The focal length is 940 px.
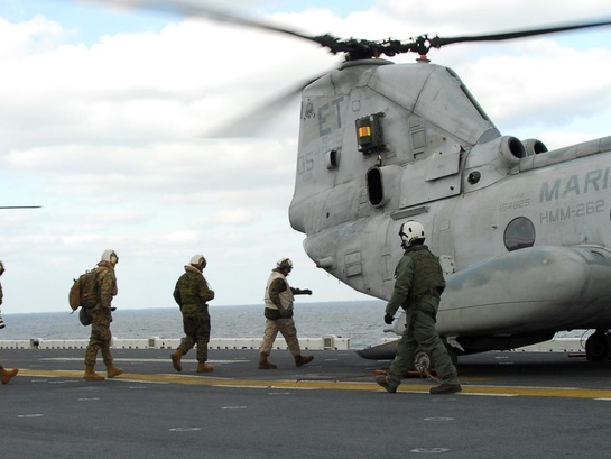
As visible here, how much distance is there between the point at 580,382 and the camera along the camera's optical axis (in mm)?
11562

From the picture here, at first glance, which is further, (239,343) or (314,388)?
(239,343)

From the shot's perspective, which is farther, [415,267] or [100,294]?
[100,294]

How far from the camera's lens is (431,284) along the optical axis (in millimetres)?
10793

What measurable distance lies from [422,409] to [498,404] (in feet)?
2.51

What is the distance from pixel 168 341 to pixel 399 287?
17.5m

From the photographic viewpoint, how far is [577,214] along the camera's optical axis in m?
13.0

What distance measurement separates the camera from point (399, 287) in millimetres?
10723

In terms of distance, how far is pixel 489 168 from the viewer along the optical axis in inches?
570

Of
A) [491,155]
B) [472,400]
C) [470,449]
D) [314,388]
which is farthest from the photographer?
[491,155]

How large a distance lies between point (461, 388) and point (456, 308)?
95.3 inches

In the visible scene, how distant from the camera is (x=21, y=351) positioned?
28631mm

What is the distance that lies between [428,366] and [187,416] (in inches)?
168

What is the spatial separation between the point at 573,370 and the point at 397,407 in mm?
5249

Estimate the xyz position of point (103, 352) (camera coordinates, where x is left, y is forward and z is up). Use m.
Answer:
(3.26, 15.11, -1.99)

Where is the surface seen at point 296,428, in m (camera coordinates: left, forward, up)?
(0.08, 8.02, -1.69)

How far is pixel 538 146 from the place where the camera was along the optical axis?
15001 millimetres

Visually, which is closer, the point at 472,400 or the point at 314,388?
the point at 472,400

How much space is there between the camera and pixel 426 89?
51.1 feet

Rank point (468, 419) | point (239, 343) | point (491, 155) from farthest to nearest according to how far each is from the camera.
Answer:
point (239, 343)
point (491, 155)
point (468, 419)

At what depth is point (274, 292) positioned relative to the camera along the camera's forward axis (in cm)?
1674

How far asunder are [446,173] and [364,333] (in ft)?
198

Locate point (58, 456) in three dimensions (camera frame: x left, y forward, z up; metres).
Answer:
(1.85, 7.01, -1.70)
